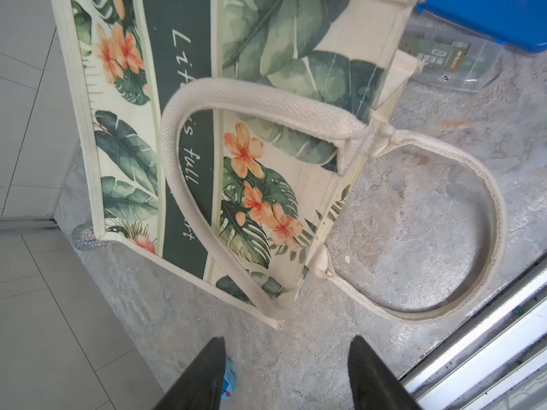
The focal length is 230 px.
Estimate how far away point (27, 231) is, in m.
0.534
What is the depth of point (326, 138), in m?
0.116
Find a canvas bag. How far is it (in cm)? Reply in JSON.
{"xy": [210, 227], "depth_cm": 21.0}
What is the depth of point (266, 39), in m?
0.125
